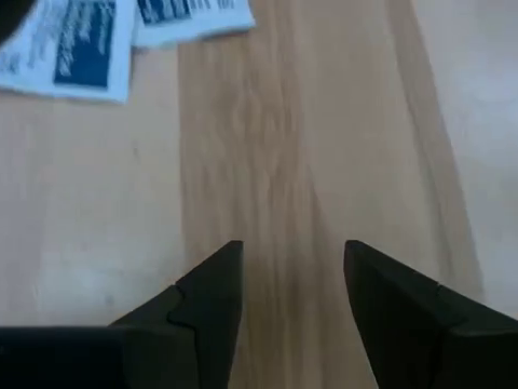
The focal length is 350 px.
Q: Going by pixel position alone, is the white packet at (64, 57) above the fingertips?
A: yes
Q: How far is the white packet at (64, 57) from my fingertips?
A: roughly 4.3 in
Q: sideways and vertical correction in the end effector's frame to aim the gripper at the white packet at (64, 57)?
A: left: 3.3 in, up: 2.4 in
